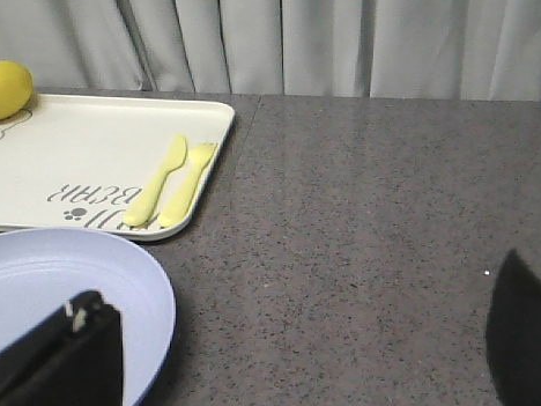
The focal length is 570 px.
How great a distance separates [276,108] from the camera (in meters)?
0.71

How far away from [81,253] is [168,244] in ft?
0.23

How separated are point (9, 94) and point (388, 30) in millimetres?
450

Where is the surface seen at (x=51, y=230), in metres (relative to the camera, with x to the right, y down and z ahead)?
(-0.172, 0.021, 0.459)

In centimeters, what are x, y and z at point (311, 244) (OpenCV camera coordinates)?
(3.5, 3.5, 48.3)

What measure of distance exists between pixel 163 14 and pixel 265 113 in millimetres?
176

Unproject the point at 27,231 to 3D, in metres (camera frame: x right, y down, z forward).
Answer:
(-0.191, 0.022, 0.459)

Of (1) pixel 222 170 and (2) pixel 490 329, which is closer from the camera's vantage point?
(2) pixel 490 329

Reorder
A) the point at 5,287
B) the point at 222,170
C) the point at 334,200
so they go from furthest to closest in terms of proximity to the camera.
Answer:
the point at 222,170, the point at 334,200, the point at 5,287

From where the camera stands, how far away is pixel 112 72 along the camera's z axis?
0.76 m

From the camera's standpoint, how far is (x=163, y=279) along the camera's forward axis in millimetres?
405

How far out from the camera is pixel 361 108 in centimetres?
70.5

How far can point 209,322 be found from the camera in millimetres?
416

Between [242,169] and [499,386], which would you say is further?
[242,169]

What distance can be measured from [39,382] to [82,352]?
1.4 cm

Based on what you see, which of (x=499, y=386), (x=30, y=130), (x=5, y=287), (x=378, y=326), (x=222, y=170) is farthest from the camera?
(x=30, y=130)

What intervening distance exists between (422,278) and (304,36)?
0.36 metres

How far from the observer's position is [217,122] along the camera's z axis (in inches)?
26.26

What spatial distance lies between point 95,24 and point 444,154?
0.46 m

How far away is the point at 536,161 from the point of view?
1.930 feet

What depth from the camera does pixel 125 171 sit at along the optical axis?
22.92 inches

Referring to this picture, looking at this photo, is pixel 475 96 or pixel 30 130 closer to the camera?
pixel 30 130

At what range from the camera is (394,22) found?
2.179ft
